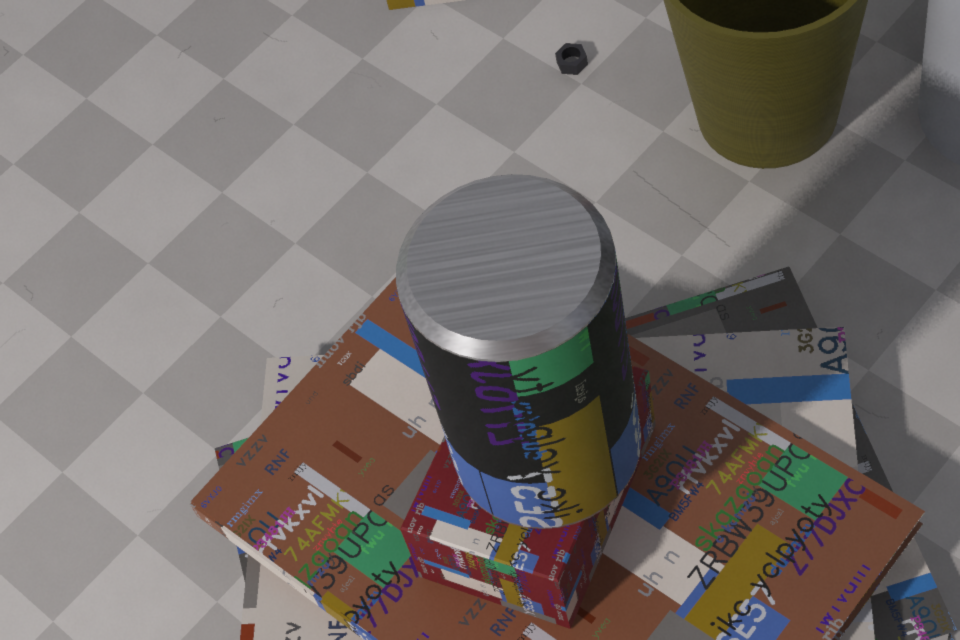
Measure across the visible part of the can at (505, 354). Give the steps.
Physical size: about 6.4 cm
Edge pixels: (422, 366), (627, 337)
Apparent size = sqrt((627 - 422)^2 + (366 - 337)^2) = 207 px
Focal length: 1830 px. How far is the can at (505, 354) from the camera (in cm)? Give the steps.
Distance = focal length * physical size / apparent size = 1830 * 6.4 / 207 = 56.6 cm
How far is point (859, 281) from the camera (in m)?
0.756
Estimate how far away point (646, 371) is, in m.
0.655
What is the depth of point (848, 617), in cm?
65.2
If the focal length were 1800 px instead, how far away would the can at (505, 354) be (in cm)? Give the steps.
Distance = focal length * physical size / apparent size = 1800 * 6.4 / 207 = 55.7 cm
